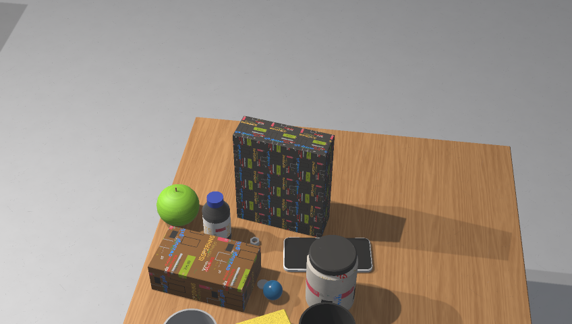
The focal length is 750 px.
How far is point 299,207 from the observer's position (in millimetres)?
1378

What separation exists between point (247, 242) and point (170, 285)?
17.7 centimetres

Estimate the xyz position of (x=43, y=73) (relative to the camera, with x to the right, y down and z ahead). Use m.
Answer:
(-0.904, -0.328, 2.811)

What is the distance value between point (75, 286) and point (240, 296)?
977 millimetres

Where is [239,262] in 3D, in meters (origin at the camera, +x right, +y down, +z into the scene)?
(-0.079, 0.173, 1.291)

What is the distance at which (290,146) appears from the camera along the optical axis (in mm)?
1290

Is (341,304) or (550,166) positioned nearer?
(341,304)

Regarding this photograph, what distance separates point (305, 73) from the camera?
9.257 feet

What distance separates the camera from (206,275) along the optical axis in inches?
50.01

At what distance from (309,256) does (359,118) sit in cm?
144.8

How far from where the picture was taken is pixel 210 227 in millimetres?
1369

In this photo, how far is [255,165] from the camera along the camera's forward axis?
4.403 feet

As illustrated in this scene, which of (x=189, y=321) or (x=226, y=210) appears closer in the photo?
(x=189, y=321)

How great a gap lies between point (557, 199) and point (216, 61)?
1.327 meters

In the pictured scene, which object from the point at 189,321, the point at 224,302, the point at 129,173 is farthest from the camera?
the point at 129,173

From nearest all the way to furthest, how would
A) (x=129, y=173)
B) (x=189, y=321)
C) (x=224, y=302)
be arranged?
(x=189, y=321), (x=224, y=302), (x=129, y=173)

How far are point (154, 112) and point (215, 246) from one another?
1.412 metres

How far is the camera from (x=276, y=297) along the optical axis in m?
1.294

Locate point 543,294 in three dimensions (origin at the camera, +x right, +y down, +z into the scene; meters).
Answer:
(0.710, 0.365, 2.080)

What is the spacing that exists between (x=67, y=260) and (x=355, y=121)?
3.505 feet

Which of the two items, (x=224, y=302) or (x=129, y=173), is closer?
(x=224, y=302)

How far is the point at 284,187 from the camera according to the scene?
135.7 cm

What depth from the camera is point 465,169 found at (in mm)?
1557
